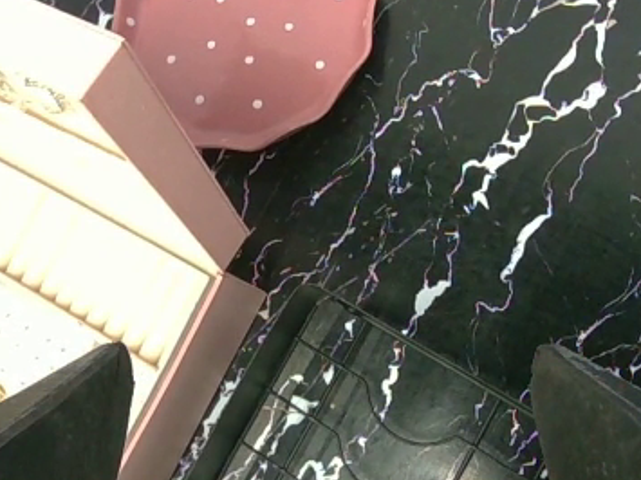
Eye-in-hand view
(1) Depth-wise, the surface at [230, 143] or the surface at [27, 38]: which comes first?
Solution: surface at [27, 38]
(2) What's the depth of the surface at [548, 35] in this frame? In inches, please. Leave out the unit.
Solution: 18.0
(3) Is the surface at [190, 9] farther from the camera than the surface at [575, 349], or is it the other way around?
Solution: surface at [190, 9]
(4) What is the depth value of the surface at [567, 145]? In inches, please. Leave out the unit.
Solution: 17.3
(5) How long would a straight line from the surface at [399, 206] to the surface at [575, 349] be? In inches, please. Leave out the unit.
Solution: 5.5
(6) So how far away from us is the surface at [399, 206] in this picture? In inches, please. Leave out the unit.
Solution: 18.0
